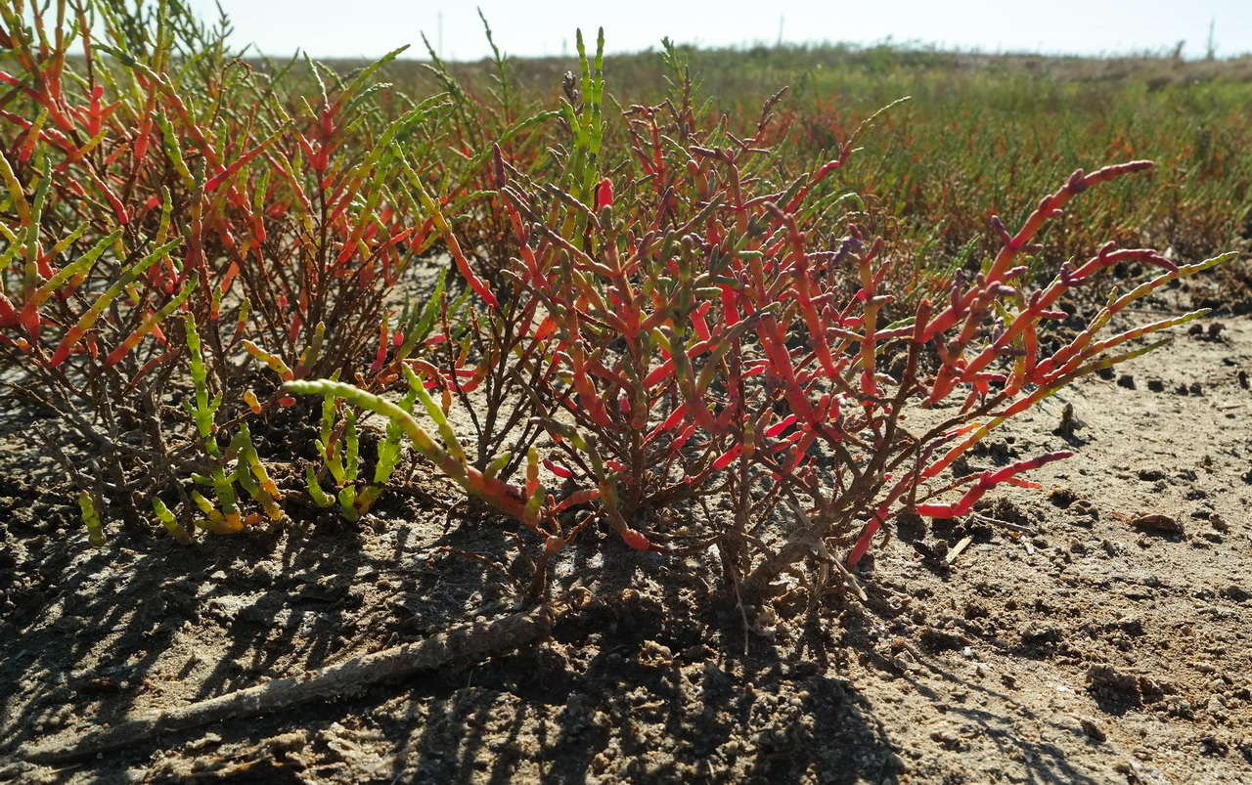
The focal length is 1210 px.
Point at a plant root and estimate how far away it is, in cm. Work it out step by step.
Location: (318, 683)
Edge pixels: (29, 759), (555, 616)
Apparent span = sqrt((555 - 29)^2 + (759 - 616)^2) = 545 px
Physical span ≈ 15.2 cm
Depth = focal length * physical span / apparent span = 1210 * 15.2 / 545 = 33.7 cm
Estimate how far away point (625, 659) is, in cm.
35.5
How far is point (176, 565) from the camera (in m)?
0.388
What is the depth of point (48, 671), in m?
0.342
